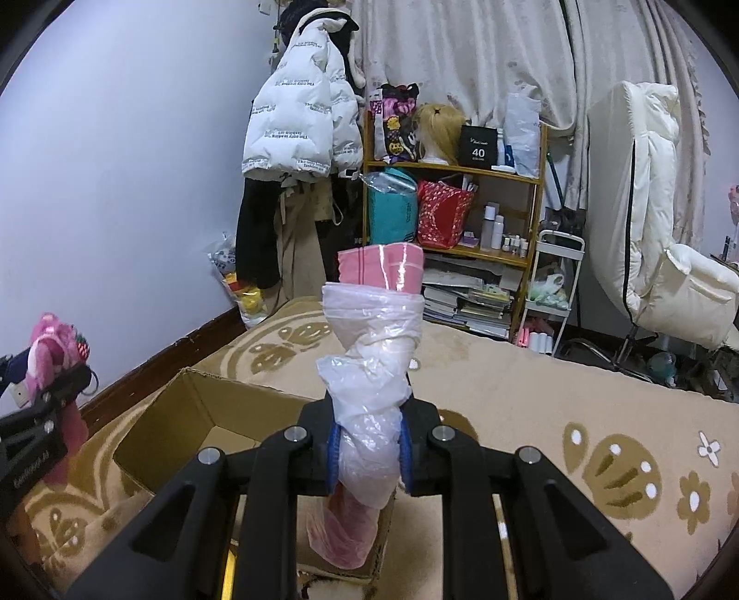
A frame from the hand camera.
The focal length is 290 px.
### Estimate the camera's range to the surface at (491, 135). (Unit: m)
About 0.837 meters

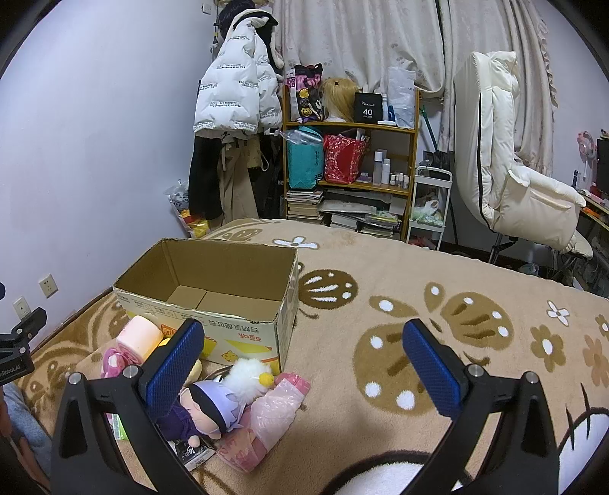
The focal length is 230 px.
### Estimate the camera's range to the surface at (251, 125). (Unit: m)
About 0.907 meters

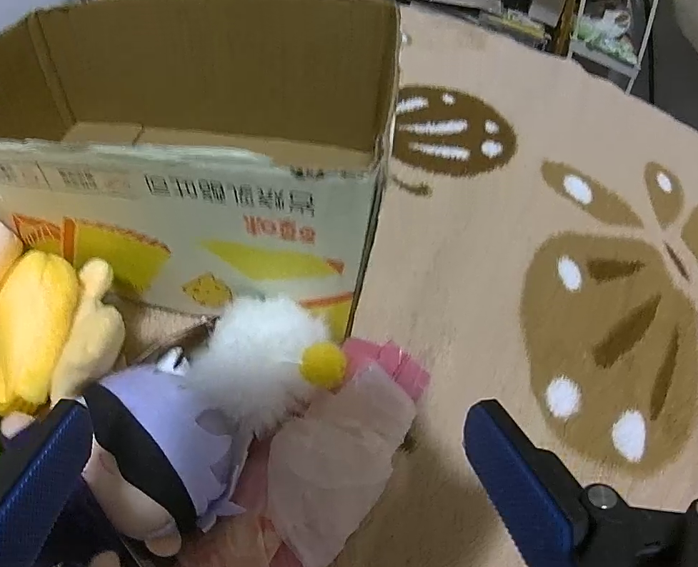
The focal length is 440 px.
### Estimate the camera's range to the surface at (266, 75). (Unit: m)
About 0.241 meters

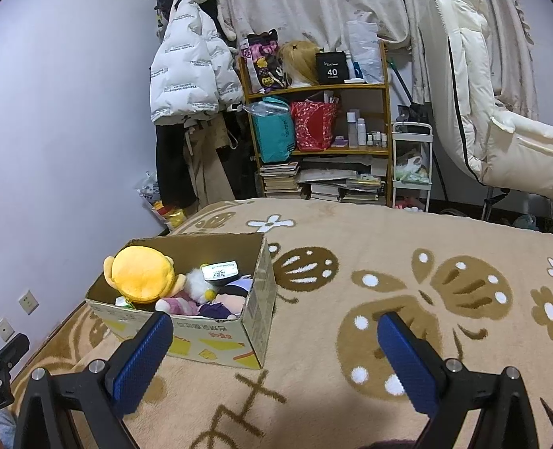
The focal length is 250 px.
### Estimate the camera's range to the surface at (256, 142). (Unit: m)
About 1.221 meters

